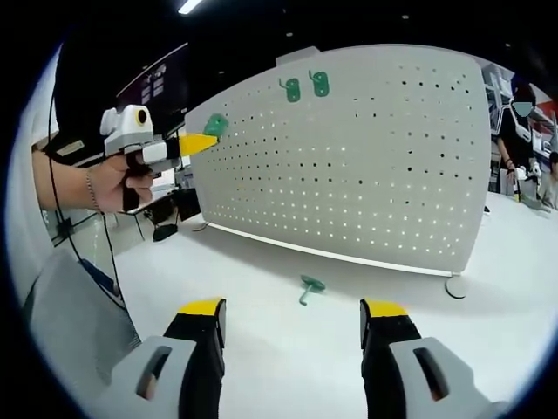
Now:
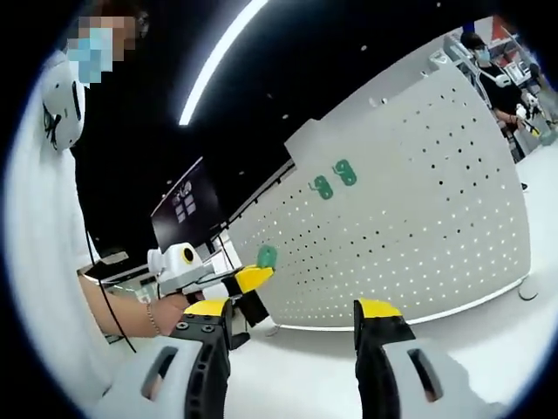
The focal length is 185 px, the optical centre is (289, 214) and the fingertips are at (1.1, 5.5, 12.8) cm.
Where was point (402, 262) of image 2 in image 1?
[342, 203]
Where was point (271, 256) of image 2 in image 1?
[220, 125]
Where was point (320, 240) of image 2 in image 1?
[271, 147]
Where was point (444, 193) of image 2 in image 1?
[408, 162]
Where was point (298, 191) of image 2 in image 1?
[267, 87]
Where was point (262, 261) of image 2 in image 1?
[210, 127]
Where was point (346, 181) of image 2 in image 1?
[318, 91]
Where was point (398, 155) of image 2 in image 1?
[380, 98]
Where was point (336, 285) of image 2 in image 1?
[273, 202]
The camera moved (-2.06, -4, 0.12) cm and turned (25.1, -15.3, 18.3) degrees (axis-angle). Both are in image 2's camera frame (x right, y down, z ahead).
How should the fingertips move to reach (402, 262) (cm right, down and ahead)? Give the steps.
Match in image 1: (342, 203)
Lens distortion: too large to triangulate
Estimated depth: about 25.7 cm
Right of the camera: about 18.6 cm
Down from the camera: about 7.9 cm
Offset = (right, down, depth) - fingertips = (18.6, 7.9, 25.7) - (1.1, 5.5, 12.8) = (17.5, 2.4, 12.9) cm
Between the fingers? no
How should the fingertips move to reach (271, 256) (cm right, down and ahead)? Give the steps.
Match in image 1: (220, 125)
Lens distortion: too large to triangulate
Estimated depth: about 23.8 cm
Right of the camera = (x - centre x) * depth / focal length = (271 - 289) * 23.8 / 185 = -2.3 cm
Down from the camera = (y - centre y) * depth / focal length = (256 - 214) * 23.8 / 185 = 5.4 cm
Offset = (right, down, depth) - fingertips = (-2.3, 5.4, 23.8) - (1.1, 5.5, 12.8) = (-3.4, -0.1, 11.0) cm
Between the fingers? no
